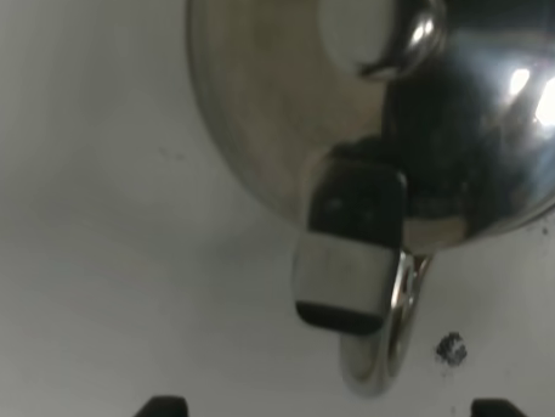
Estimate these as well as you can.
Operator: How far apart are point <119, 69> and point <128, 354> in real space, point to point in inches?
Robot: 3.8
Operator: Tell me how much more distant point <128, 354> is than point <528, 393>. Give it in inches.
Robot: 1.9
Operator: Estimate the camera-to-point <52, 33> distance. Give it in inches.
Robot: 10.1
